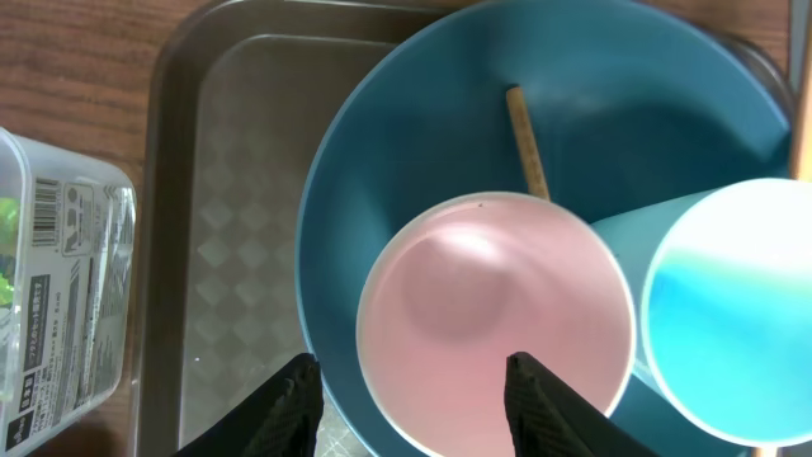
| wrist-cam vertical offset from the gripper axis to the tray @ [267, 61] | up: 5.8 cm |
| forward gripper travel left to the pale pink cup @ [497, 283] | 8.2 cm |
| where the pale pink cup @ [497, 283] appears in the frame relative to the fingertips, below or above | above |
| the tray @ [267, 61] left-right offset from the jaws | left: 6.7 cm |
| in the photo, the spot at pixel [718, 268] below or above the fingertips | above |
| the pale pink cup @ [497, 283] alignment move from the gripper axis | right: 4.0 cm, then down: 2.9 cm |
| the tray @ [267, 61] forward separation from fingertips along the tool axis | 13.9 cm |
